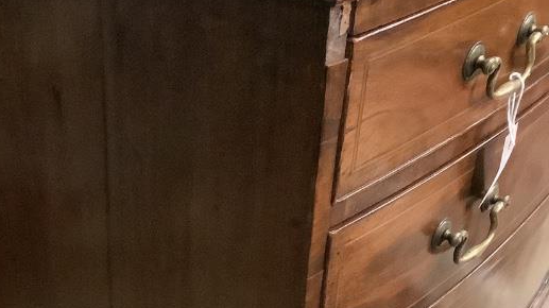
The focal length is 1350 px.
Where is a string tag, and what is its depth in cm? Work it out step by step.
Position in the image: (510, 130)
Endpoints: (486, 203), (521, 72)
Size in pixels = √((521 - 486)² + (203 - 72)²) = 136 px
True size ≈ 12.0 cm
Depth = focal length · true size / size in pixels = 1350 · 12.0 / 136 = 119.1 cm
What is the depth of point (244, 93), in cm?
102.3
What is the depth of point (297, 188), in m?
1.033
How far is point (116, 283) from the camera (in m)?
1.194
